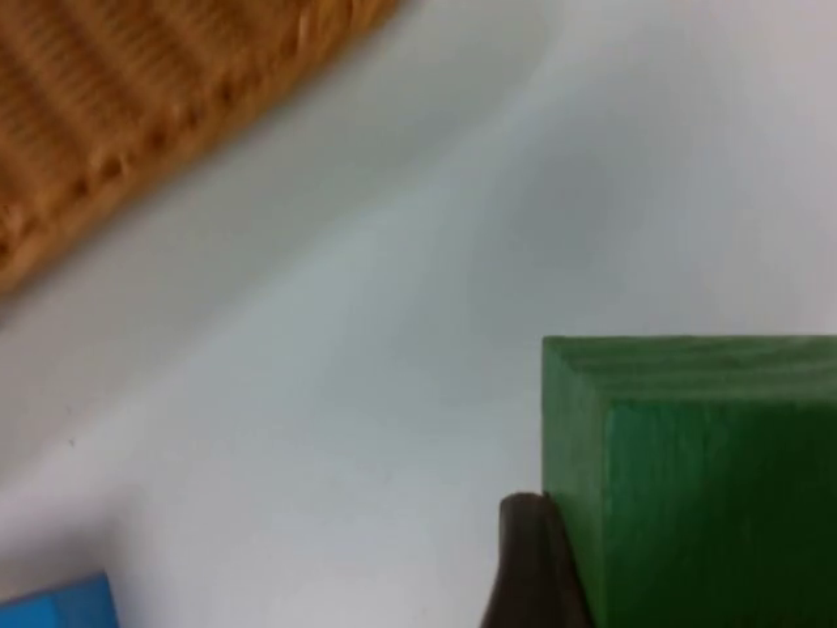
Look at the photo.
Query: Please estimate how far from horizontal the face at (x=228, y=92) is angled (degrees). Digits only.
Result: 15
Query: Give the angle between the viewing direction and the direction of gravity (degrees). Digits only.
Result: 8
